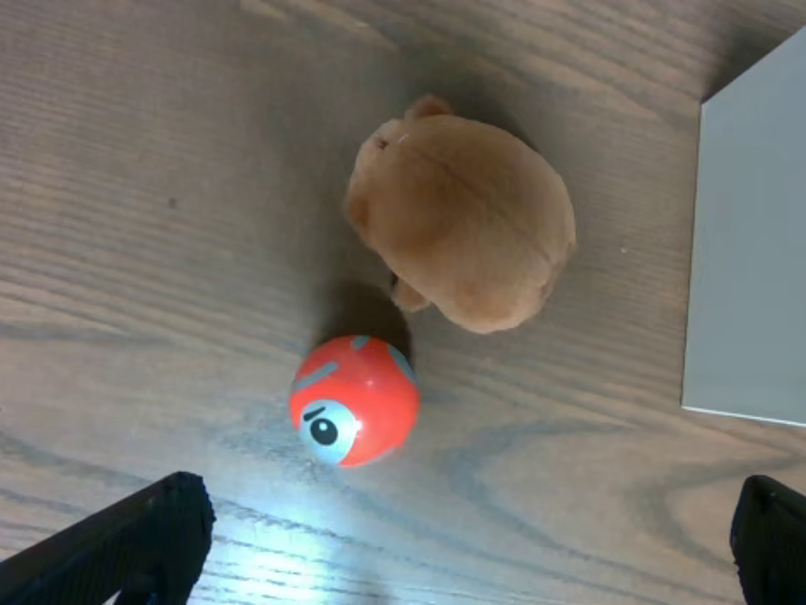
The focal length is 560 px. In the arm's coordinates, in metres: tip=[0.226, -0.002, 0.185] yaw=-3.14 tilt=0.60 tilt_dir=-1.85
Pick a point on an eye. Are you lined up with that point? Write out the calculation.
Eye: pixel (328, 426)
Going straight down, the gripper lands at: (395, 427)
Offset right in the image ≈ -0.028 m
Offset up in the image ≈ 0.000 m
Image right, in the arm's axes = (cos(yaw), sin(yaw)) = (cos(-3.14), sin(-3.14)) = (-1.000, -0.002)
Image up, in the arm's axes = (-sin(yaw), cos(yaw)) = (0.002, -1.000)
Move = offset right × image right + offset up × image up = -0.028 × (-1.000, -0.002) + 0.000 × (0.002, -1.000) = (0.028, 0.000) m
Target = tip + move = (0.226, -0.002) + (0.028, 0.000) = (0.254, -0.002) m
Length of the move = √(0.028² + 0.000²) = 0.028 m
Lined up (within 0.02 m)? 0.028 ≥ 0.02, so no
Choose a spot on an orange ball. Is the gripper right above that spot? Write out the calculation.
Orange ball: pixel (354, 385)
Going straight down, the gripper lands at: (395, 427)
Offset right in the image ≈ -0.018 m
Offset up in the image ≈ 0.017 m
Image right, in the arm's axes = (cos(yaw), sin(yaw)) = (cos(-3.14), sin(-3.14)) = (-1.000, -0.002)
Image up, in the arm's axes = (-sin(yaw), cos(yaw)) = (0.002, -1.000)
Move = offset right × image right + offset up × image up = -0.018 × (-1.000, -0.002) + 0.017 × (0.002, -1.000) = (0.018, -0.017) m
Target = tip + move = (0.226, -0.002) + (0.018, -0.017) = (0.244, -0.019) m
Length of the move = √(0.018² + (-0.017)²) = 0.025 m
Lined up (within 0.02 m)? 0.025 ≥ 0.02, so no
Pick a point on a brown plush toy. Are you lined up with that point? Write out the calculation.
Brown plush toy: pixel (456, 202)
Going straight down, the gripper lands at: (395, 427)
Offset right in the image ≈ 0.020 m
Offset up in the image ≈ 0.091 m
Image right, in the arm's axes = (cos(yaw), sin(yaw)) = (cos(-3.14), sin(-3.14)) = (-1.000, -0.002)
Image up, in the arm's axes = (-sin(yaw), cos(yaw)) = (0.002, -1.000)
Move = offset right × image right + offset up × image up = 0.020 × (-1.000, -0.002) + 0.091 × (0.002, -1.000) = (-0.020, -0.091) m
Target = tip + move = (0.226, -0.002) + (-0.020, -0.091) = (0.206, -0.093) m
Length of the move = √((-0.020)² + (-0.091)²) = 0.093 m
Lined up (within 0.02 m)? 0.093 ≥ 0.02, so no
